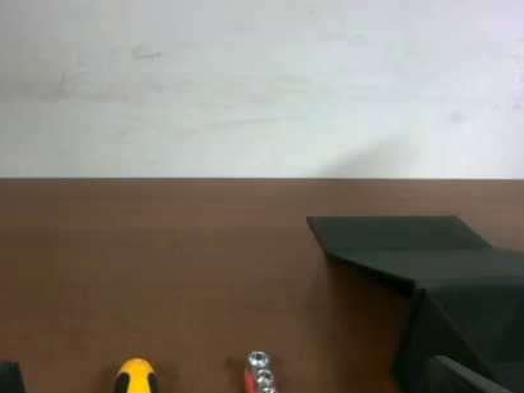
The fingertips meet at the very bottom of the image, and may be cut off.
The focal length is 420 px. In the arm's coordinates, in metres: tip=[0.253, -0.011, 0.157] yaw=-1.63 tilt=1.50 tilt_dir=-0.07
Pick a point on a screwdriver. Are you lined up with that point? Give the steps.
Screwdriver: pixel (137, 388)
Going straight down, the gripper lands: below the picture
Gap right in the picture ≈ -0.048 m
Gap up in the picture ≈ 0.110 m
Picture right, in the arm's axes = (cos(yaw), sin(yaw)) = (cos(-1.63), sin(-1.63)) = (-0.059, -0.998)
Picture up, in the arm's axes = (-sin(yaw), cos(yaw)) = (0.998, -0.059)
Move = gap right · picture right + gap up · picture up = -0.048 · (-0.059, -0.998) + 0.110 · (0.998, -0.059) = (0.113, 0.041) m
Target = tip + move = (0.253, -0.011) + (0.113, 0.041) = (0.366, 0.030) m
Length of the move = √(0.113² + 0.041²) = 0.120 m
Lined up (within 0.02 m)? 0.120 ≥ 0.02, so no
